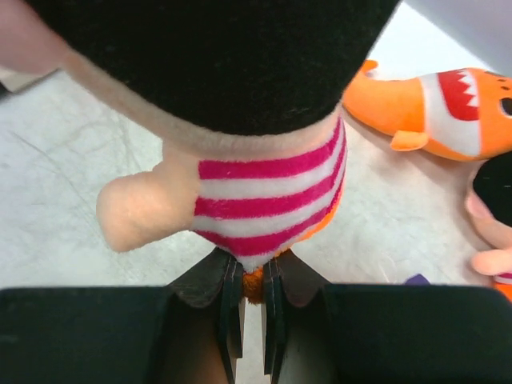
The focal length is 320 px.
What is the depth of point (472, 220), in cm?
34.1
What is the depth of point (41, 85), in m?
0.372
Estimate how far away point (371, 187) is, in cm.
36.5
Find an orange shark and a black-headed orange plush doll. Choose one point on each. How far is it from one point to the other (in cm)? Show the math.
Orange shark: at (450, 114), depth ~ 31.5 cm
Black-headed orange plush doll: at (238, 83), depth ~ 6.3 cm
Difference in the image plane ~ 21.0 cm
Depth difference = 31.5 - 6.3 = 25.2 cm
Total distance = sqrt(difference in the image plane**2 + depth difference**2) = sqrt(21.0**2 + 25.2**2) = 32.8 cm
